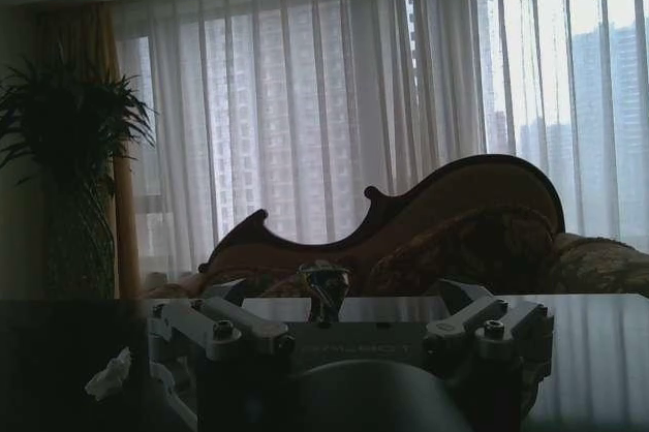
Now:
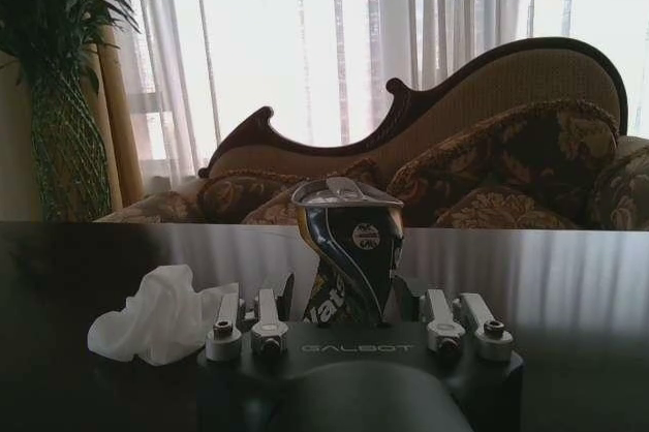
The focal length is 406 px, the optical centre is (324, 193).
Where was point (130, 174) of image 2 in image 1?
[130, 269]
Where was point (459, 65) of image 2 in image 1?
[427, 175]
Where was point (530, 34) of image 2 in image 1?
[483, 152]
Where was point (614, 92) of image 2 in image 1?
[548, 199]
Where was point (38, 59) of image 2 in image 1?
[68, 169]
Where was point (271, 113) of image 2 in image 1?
[266, 215]
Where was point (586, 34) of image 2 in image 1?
[528, 150]
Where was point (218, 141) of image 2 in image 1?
[216, 239]
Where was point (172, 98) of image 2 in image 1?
[174, 201]
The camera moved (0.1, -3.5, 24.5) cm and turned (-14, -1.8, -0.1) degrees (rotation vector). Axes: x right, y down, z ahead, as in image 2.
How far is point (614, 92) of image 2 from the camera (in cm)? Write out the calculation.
Match in image 1: (548, 199)
Lens distortion: small
Corrected for the turn = (548, 199) rotated by (14, 1.8, 0.1) degrees = (571, 98)
Shift in x = 571 - 614 = -43 px
Pixels from centre = 571 - 324 = 247 px
Depth = (focal length × move right - pixels from centre × move ahead) / shift = (406 × 0.1 - 247 × 24.5) / (-43) = (40.6 - 6051.5) / (-43) = -6010.9 / (-43) = 139.8 cm
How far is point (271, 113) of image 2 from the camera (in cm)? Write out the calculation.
Match in image 1: (266, 215)
Lens distortion: small
Corrected for the turn = (266, 215) rotated by (14, 1.8, 0.1) degrees = (278, 115)
Shift in x = 278 - 271 = 7 px, too small to triangulate
Estimated depth ≈ 174.0 cm
